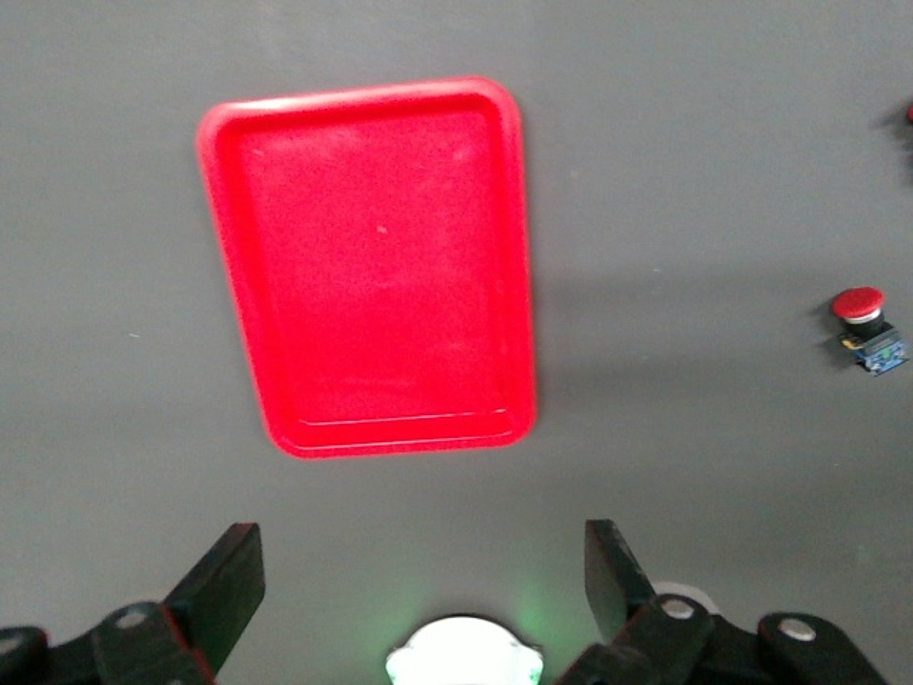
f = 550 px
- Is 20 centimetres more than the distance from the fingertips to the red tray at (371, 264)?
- no
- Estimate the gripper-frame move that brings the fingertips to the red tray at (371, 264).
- left 7.3 centimetres, up 10.9 centimetres, forward 36.0 centimetres
